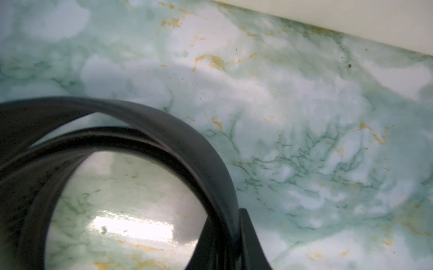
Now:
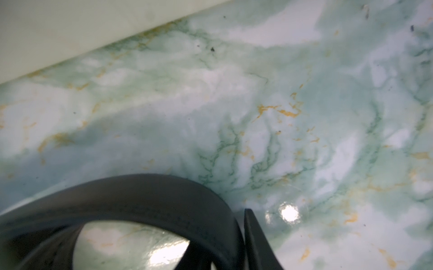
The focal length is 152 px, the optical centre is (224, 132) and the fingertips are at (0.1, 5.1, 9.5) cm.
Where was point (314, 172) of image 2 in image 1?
[377, 191]
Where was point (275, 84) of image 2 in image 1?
[378, 114]
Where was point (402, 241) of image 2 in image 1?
out of view
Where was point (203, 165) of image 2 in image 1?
[306, 142]
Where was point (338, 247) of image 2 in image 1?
[370, 260]
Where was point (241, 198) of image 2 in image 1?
[321, 183]
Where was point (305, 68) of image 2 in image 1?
[400, 115]
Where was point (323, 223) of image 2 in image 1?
[367, 234]
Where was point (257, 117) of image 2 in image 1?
[357, 129]
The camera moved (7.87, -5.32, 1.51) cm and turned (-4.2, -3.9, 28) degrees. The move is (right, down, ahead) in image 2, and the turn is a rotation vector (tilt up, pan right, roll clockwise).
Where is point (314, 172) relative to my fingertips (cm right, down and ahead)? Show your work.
Match in image 1: (377, 191)
Lens distortion: small
With the camera's turn undone = (377, 191) rotated by (4.2, 3.9, -28) degrees = (406, 97)
Parallax in x = 406 - 314 = 92 px
Pixels from centre = 406 - 224 = 182 px
Depth = (focal length * move right - pixels from centre * move ahead) / parallax = (152 * 7.87 - 182 * 1.51) / 92 = (1196.24 - 274.82) / 92 = 921.42 / 92 = 10.0 cm
Right of the camera ≈ 5.9 cm
Down from the camera ≈ 2.5 cm
Offset = (right, down, depth) - fingertips = (5.9, 2.5, 10.0) - (0.1, 5.1, 9.5) = (5.8, -2.6, 0.5) cm
Between the fingers? no
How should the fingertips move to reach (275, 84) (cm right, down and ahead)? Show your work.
Match in image 1: (378, 114)
Lens distortion: small
With the camera's turn undone = (378, 114) rotated by (4.2, 3.9, -28) degrees = (373, 21)
Parallax in x = 373 - 275 = 98 px
Pixels from centre = 373 - 224 = 149 px
Depth = (focal length * move right - pixels from centre * move ahead) / parallax = (152 * 7.87 - 149 * 1.51) / 98 = (1196.24 - 224.99) / 98 = 971.25 / 98 = 9.9 cm
Right of the camera ≈ 3.3 cm
Down from the camera ≈ -2.9 cm
Offset = (right, down, depth) - fingertips = (3.3, -2.9, 9.9) - (0.1, 5.1, 9.5) = (3.2, -8.0, 0.4) cm
Between the fingers? no
